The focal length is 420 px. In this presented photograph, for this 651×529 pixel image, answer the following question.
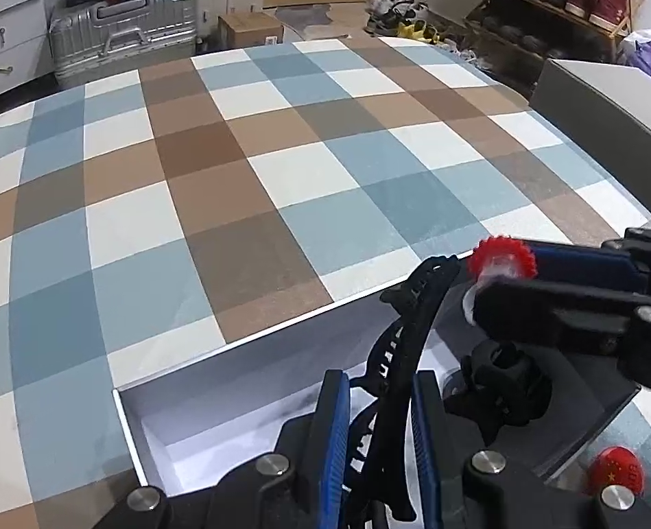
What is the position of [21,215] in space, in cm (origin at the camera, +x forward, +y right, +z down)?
(25.8, -23.2, -3.9)

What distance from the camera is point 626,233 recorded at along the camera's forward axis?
5.57 inches

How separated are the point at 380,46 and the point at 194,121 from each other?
11.33 inches

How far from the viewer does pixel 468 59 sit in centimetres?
142.1

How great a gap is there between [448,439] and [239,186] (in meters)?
0.242

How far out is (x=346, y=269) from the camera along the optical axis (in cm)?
24.8

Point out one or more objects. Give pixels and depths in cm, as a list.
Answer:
- white box (153, 429): 15.1 cm
- black curved hair clip (389, 354): 13.3 cm

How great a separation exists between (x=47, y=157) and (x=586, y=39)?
160.6 centimetres

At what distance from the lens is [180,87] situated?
386 mm

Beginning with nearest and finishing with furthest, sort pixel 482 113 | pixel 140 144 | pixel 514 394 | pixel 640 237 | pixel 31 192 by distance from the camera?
pixel 640 237
pixel 514 394
pixel 31 192
pixel 140 144
pixel 482 113

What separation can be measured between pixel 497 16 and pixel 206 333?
174.2 cm

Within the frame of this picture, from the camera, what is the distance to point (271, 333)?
0.144 metres

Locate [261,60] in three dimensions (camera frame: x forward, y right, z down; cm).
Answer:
(43.9, -7.9, -23.2)

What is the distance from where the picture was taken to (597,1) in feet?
3.202

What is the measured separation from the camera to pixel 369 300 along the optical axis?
0.162m

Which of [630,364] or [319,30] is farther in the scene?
[319,30]

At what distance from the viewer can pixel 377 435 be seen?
0.114 m
